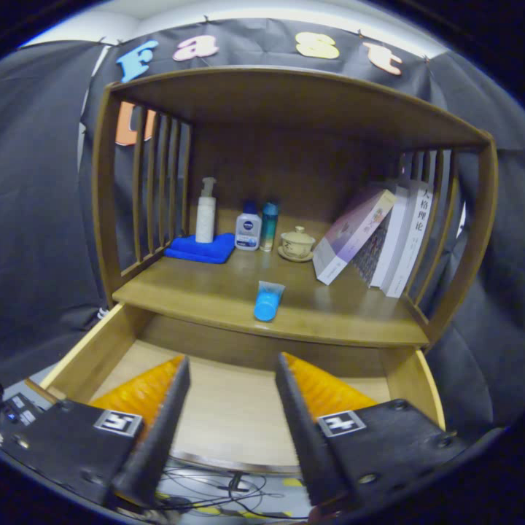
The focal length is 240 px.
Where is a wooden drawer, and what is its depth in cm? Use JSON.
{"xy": [96, 350], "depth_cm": 27.6}
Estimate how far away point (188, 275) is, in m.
0.430
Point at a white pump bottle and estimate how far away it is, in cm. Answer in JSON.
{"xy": [205, 211], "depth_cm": 55.0}
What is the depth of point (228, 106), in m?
0.335
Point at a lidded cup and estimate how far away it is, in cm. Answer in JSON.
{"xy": [297, 243], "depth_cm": 50.1}
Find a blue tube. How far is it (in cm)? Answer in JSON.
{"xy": [267, 300], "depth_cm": 31.2}
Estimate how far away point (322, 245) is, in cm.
52.5
